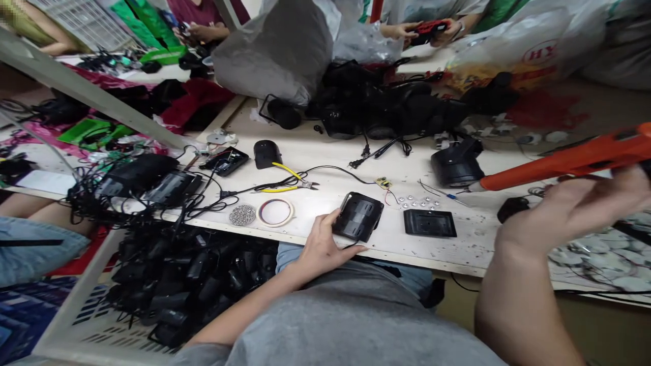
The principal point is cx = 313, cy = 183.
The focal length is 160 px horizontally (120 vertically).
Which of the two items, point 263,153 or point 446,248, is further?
point 263,153

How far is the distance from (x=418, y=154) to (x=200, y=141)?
0.661 meters

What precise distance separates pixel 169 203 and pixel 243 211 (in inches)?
6.97

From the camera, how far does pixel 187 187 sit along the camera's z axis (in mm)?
407

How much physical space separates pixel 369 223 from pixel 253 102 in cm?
69.2

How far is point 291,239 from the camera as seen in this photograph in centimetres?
35.9

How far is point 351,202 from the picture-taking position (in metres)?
0.327

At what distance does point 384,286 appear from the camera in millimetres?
271

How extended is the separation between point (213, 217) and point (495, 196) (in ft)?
2.217

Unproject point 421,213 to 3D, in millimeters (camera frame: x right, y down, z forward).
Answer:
(225, 82, 330)

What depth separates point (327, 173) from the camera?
1.421ft

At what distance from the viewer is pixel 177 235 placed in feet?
2.510

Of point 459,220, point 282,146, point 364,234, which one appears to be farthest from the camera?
point 282,146

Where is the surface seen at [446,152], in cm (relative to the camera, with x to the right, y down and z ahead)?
(29.3, -9.3, 35.2)

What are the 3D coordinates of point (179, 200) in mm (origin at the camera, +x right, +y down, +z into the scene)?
(-340, 55, 400)

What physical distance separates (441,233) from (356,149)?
328 millimetres

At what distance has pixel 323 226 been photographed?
0.286 m

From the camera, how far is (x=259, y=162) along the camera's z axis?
0.438 metres

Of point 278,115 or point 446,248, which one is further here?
point 278,115

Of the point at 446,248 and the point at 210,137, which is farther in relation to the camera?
the point at 210,137

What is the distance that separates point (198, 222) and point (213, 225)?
0.142 ft

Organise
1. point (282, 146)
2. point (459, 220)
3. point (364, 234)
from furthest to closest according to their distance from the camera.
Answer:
point (282, 146) → point (459, 220) → point (364, 234)

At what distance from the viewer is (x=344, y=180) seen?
41.9cm
